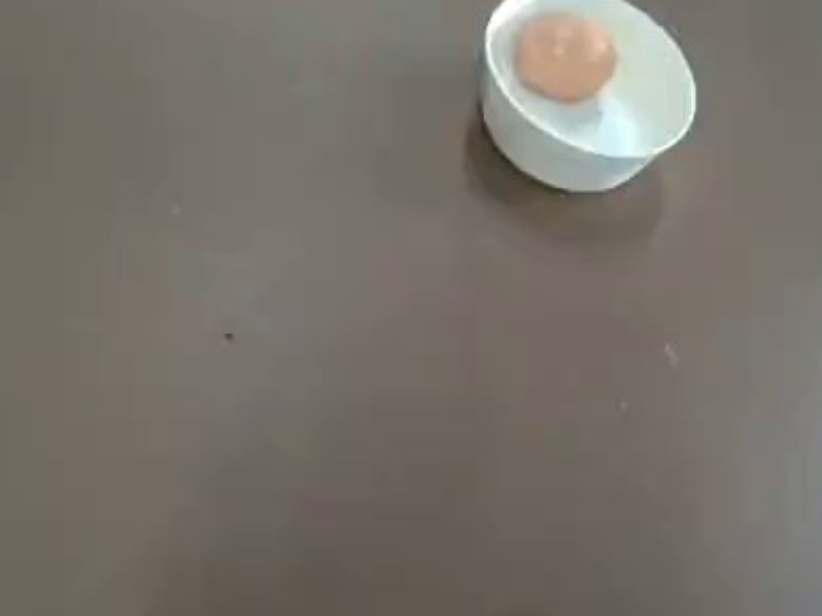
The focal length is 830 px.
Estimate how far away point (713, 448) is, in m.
0.423
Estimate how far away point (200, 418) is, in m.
0.362
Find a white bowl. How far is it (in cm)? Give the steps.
Pixel: (572, 161)
Opposite edges: (482, 88), (694, 88)
Apparent size = 694 - 482 = 212 px
Actual size ~ 11.3 cm
Depth = focal length * actual size / apparent size = 830 * 11.3 / 212 = 44.2 cm
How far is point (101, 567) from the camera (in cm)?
33.1
